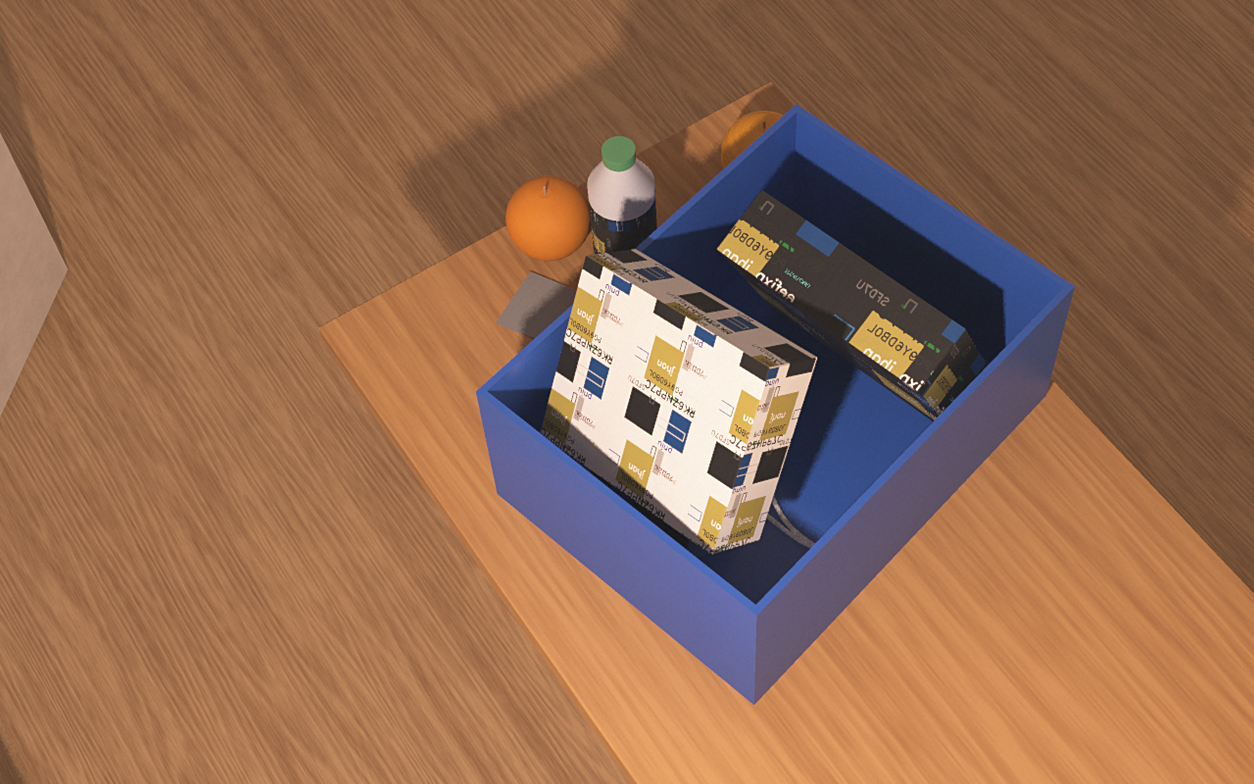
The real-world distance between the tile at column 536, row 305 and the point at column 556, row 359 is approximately 0.19 meters.
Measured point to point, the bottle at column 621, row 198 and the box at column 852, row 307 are 0.26 meters apart.
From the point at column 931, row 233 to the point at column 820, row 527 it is 0.27 meters.
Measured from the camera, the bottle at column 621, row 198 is 1.71 meters away.
